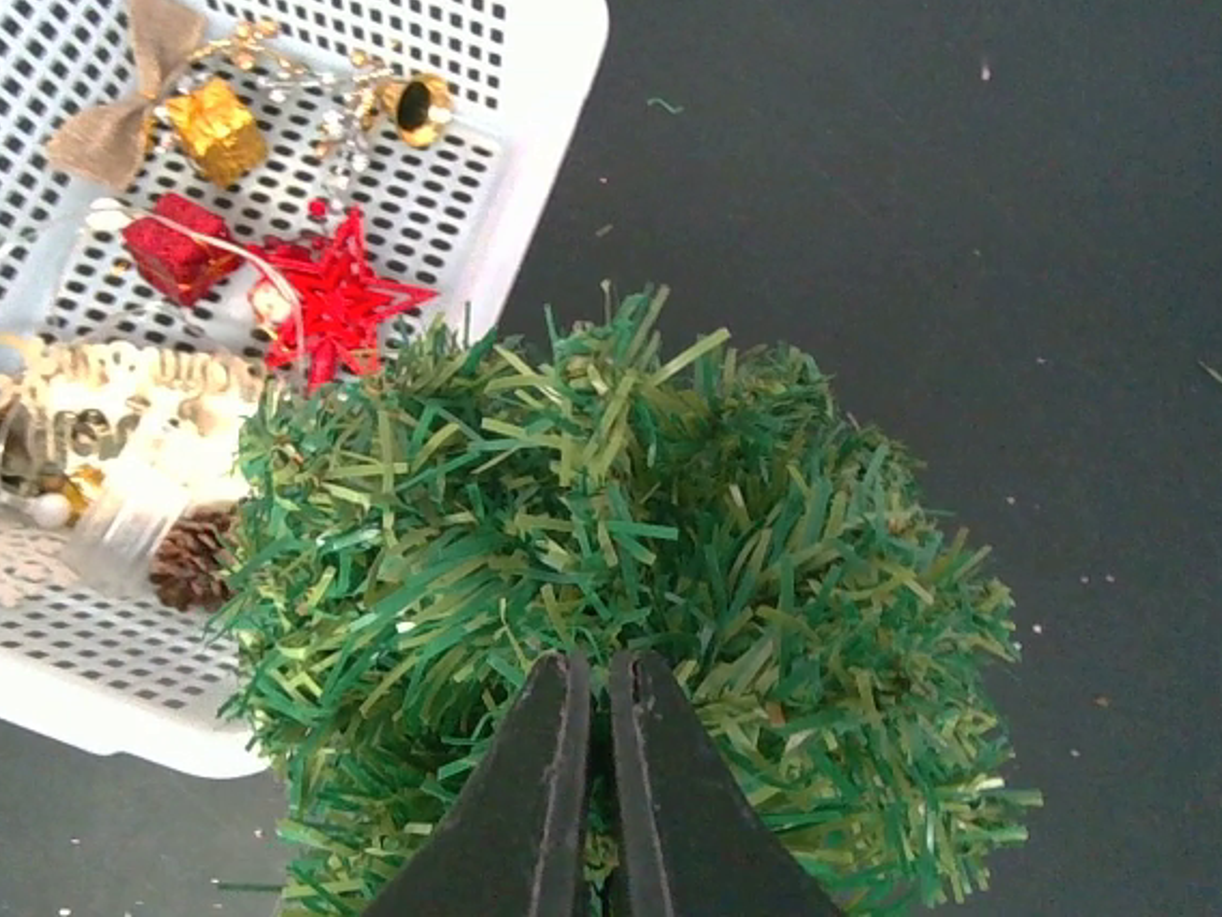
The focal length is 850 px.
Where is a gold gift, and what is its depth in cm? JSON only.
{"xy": [218, 130], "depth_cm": 39.5}
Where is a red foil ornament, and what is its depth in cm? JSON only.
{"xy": [179, 265], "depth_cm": 37.1}
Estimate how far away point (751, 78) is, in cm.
46.8
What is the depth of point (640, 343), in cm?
14.9
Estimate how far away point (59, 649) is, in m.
0.302
